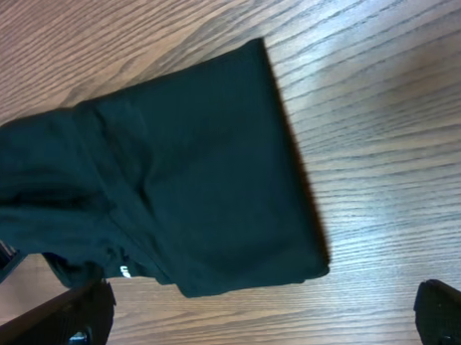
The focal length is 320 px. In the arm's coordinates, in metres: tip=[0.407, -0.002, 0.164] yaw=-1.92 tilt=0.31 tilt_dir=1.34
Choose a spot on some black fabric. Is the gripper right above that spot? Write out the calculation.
Black fabric: at (141, 180)
Where the gripper would land: (334, 126)
Offset right in the image: about -0.175 m
Offset up in the image: about -0.068 m
Image right, in the arm's axes = (cos(yaw), sin(yaw)) = (cos(-1.92), sin(-1.92)) = (-0.342, -0.940)
Image up, in the arm's axes = (-sin(yaw), cos(yaw)) = (0.940, -0.342)
Move = offset right * image right + offset up * image up = -0.175 * (-0.342, -0.940) + (-0.068) * (0.940, -0.342) = (-0.004, 0.188) m
New position = tip + move = (0.407, -0.002) + (-0.004, 0.188) = (0.403, 0.186) m
Distance to move = sqrt((-0.004)^2 + 0.188^2) = 0.188 m
Lined up (within 0.02 m)? 0.188 >= 0.02, so no
